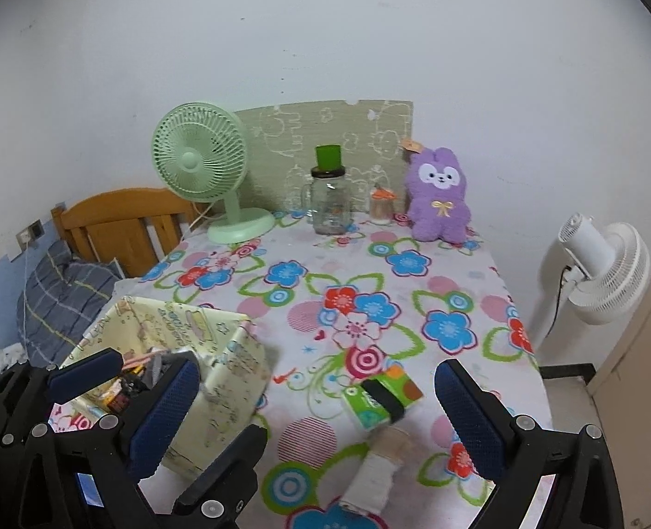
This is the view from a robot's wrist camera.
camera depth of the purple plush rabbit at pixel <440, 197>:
53.9 centimetres
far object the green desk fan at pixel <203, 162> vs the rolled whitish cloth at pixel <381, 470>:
the green desk fan
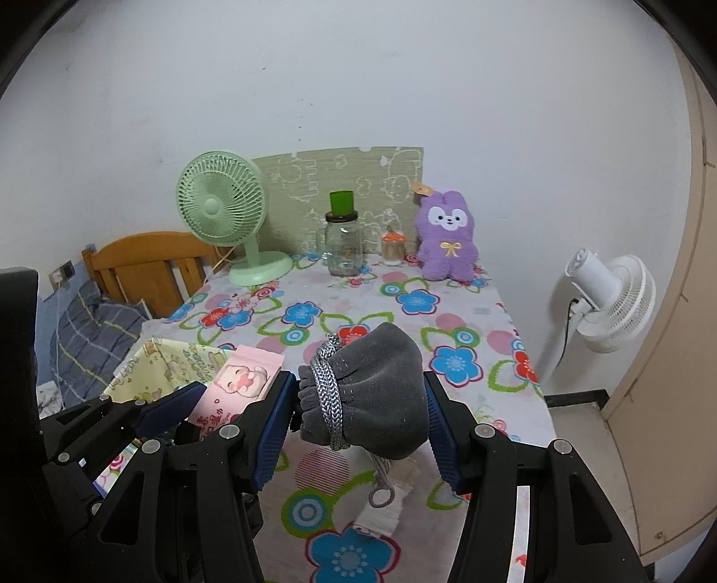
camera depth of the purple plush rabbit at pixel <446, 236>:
56.0 centimetres
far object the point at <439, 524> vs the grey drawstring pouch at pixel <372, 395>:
the point at <439, 524>
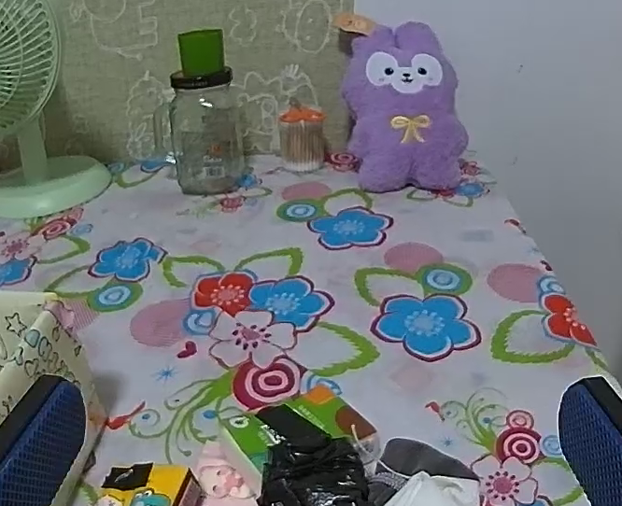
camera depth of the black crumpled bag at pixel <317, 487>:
23.9 centimetres
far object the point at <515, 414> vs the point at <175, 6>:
the point at <175, 6>
